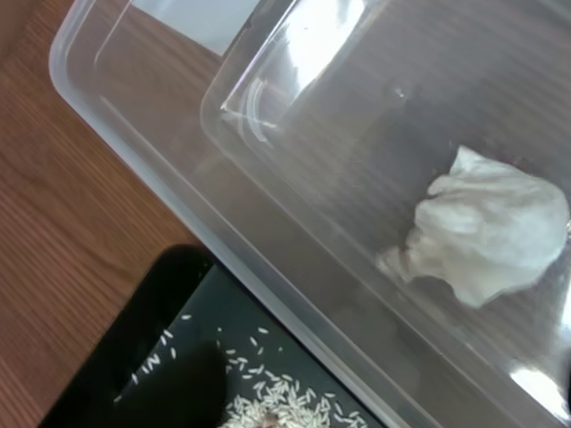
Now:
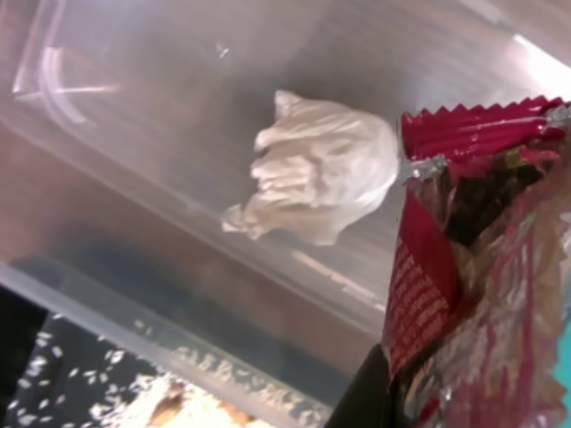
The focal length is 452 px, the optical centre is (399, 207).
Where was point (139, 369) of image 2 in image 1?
[241, 388]
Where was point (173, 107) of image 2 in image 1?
[342, 139]
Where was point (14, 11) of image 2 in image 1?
[241, 50]
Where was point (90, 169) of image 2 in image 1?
[257, 184]
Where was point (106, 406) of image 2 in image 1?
hidden
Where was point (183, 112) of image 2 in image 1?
[349, 145]
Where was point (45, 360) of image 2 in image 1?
[161, 359]
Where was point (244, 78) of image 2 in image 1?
[411, 121]
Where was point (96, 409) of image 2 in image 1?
hidden
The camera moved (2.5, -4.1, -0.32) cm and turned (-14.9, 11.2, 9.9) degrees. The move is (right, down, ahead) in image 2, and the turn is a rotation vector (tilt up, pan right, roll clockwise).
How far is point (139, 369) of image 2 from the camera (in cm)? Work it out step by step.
Match in image 1: (241, 388)
Lens distortion: small
Without the rotation = (241, 388) rotated by (14.9, -11.2, -9.9) degrees = (175, 303)
Shift in y = 303 - 369 = -66 px
Pixels from centre = 303 - 207 = 96 px
Depth = (focal length * move down - pixels from centre * move ahead) / shift = (452 * (-4.1) - 96 * (-0.32)) / (-66) = (-1853.2 - (-30.72)) / (-66) = -1822.48 / (-66) = 27.6 cm
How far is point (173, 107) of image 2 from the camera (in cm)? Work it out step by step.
Match in image 1: (342, 139)
Lens distortion: small
Without the rotation = (342, 139) rotated by (14.9, -11.2, -9.9) degrees = (217, 25)
Shift in y = 25 - 107 = -82 px
Pixels from centre = 25 - 207 = -182 px
Depth = (focal length * move down - pixels from centre * move ahead) / shift = (452 * (-4.1) - (-182) * (-0.32)) / (-82) = (-1853.2 - 58.24) / (-82) = -1911.44 / (-82) = 23.3 cm
